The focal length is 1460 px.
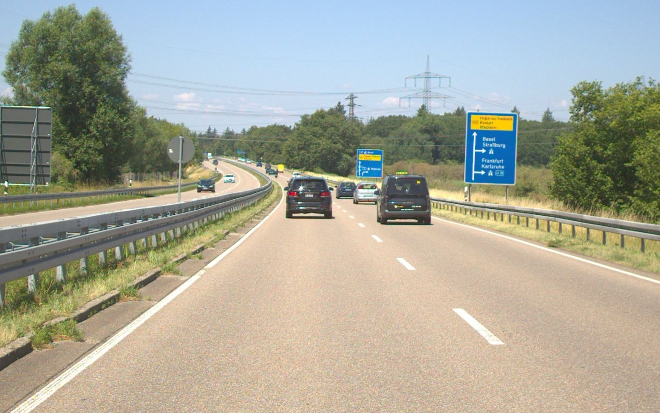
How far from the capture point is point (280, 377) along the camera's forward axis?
11.5 metres

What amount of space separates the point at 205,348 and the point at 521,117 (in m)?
59.2

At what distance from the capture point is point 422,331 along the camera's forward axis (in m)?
15.2

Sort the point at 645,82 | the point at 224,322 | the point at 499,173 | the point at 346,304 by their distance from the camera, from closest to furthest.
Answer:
1. the point at 224,322
2. the point at 346,304
3. the point at 645,82
4. the point at 499,173

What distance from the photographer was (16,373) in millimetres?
11636

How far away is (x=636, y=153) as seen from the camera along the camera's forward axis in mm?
54093

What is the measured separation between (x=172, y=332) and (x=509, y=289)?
7.65m

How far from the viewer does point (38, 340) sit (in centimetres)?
1304

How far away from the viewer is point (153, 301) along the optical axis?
18.9 m

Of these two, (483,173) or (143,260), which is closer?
(143,260)

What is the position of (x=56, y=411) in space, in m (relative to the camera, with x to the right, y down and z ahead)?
(-1.82, 1.36, 9.71)

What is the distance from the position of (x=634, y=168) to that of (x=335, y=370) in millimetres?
44265

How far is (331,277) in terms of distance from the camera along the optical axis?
2358cm

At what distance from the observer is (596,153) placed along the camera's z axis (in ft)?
178

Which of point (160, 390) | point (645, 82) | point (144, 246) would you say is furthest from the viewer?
point (645, 82)

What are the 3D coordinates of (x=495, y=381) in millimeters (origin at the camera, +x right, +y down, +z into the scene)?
(1291, 1355, 11343)

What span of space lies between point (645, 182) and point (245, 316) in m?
39.9

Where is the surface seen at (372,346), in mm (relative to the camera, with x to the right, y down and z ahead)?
(406, 1315, 13853)

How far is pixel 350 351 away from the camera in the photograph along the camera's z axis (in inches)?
528

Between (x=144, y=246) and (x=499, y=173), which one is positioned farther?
(x=499, y=173)

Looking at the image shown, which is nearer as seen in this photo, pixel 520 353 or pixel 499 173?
pixel 520 353

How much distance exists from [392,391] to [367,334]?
13.7ft

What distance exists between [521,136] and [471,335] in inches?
2260
